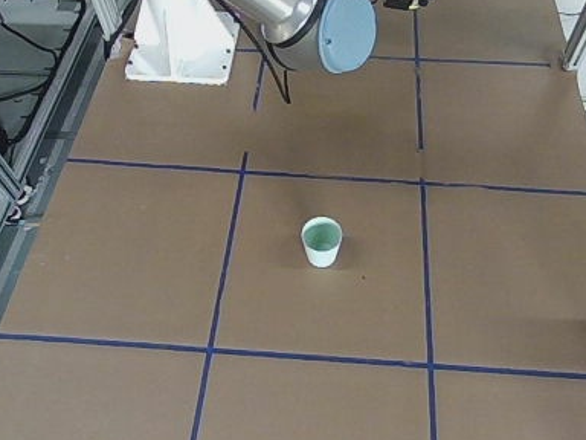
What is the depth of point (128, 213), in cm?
119.0
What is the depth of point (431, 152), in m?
1.29
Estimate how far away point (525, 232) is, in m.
1.17
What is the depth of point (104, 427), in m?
0.95
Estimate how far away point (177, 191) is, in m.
1.22
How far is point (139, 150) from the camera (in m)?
1.29
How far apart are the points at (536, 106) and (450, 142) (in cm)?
25.3
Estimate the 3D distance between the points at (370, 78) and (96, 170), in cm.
68.8
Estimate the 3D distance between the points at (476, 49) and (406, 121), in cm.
33.0
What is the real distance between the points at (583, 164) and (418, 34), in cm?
55.1
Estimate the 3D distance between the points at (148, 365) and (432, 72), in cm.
96.0
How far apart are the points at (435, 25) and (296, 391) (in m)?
1.05
